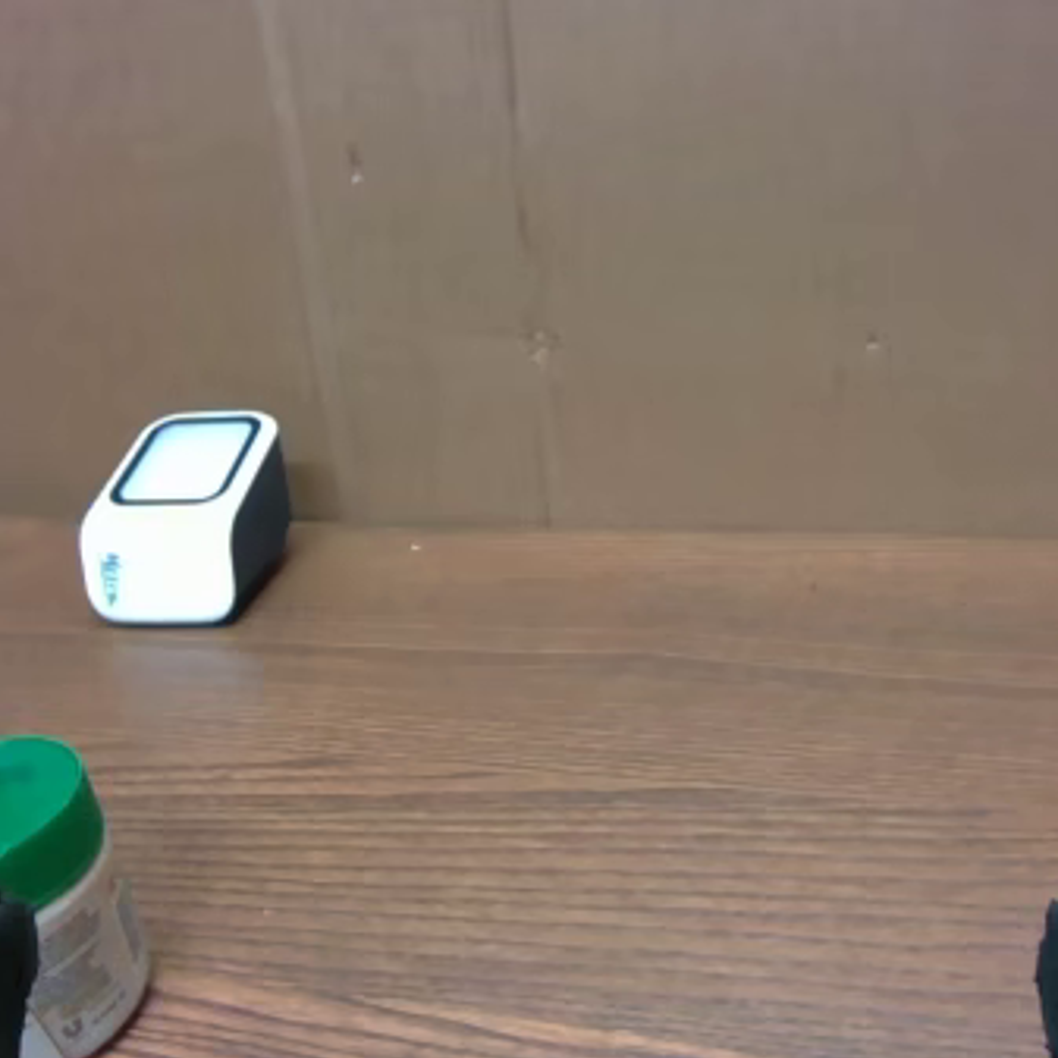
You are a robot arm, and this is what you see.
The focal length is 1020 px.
With axes x right, y up, z forward, give the vector in inches that goes from the camera to the white barcode scanner.
-7.8, 1.0, 21.7
